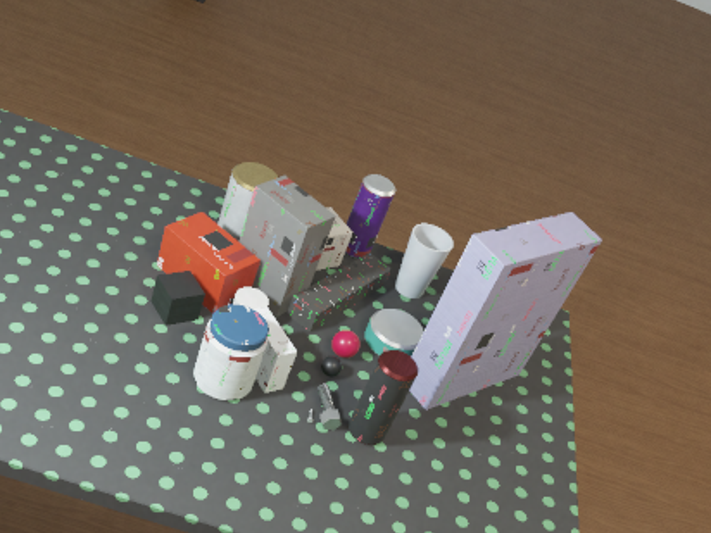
Work out how far the box at pixel (207, 259) is from the camera's viewpoint. Give it in m. Answer: 1.31
At what distance from the camera does the can at pixel (368, 214) appear? Give it in m. Answer: 1.49
3 meters: is point (209, 204) farther than that from the camera? Reply YES or NO. Answer: NO.
Of point (292, 244) and point (330, 194), is the latter farther from the camera? Reply YES or NO. Answer: YES.
Give an estimate of the distance between point (330, 194) and the can at pixel (368, 214). Give it in m. Answer: 1.44
